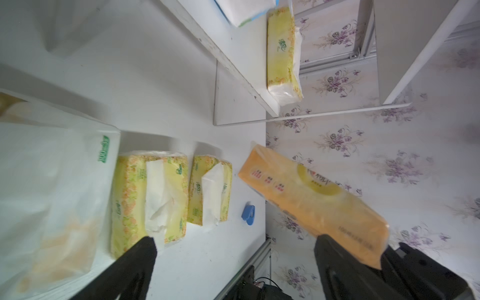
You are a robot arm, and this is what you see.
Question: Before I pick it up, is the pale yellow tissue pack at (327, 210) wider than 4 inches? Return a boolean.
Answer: false

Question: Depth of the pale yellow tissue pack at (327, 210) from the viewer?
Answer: The camera is 0.131 meters from the pale yellow tissue pack at (327, 210).

